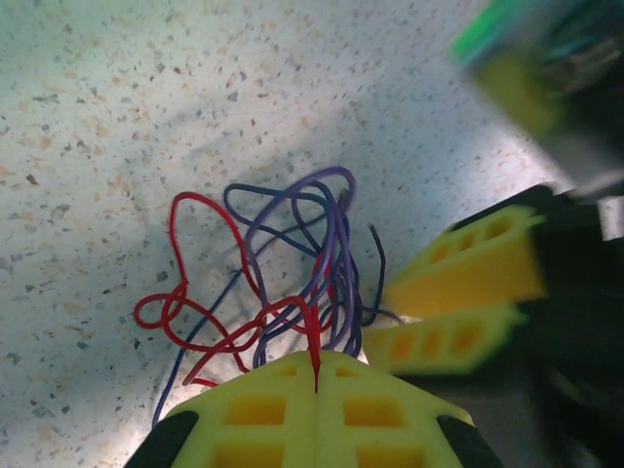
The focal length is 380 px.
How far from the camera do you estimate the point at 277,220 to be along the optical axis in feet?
0.479

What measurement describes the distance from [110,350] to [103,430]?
24 millimetres

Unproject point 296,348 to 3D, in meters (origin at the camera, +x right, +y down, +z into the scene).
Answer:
(-0.006, 0.044, 0.145)

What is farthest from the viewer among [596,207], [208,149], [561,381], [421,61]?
[421,61]

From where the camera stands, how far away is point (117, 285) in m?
0.122

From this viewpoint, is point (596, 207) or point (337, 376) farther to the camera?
point (596, 207)

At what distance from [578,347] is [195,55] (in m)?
0.144

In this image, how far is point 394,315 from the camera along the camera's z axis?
0.539ft

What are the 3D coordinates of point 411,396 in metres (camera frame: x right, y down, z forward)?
(0.018, 0.030, 0.069)

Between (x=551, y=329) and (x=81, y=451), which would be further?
(x=81, y=451)

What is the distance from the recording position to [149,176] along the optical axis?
0.128 m

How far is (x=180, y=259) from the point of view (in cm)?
13.0

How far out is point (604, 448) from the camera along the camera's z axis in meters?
0.083

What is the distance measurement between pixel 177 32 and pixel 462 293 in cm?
13.8

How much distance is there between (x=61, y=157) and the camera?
0.386 ft

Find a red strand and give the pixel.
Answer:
(314, 341)

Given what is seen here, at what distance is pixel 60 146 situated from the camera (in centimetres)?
11.8

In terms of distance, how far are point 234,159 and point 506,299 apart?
106 mm
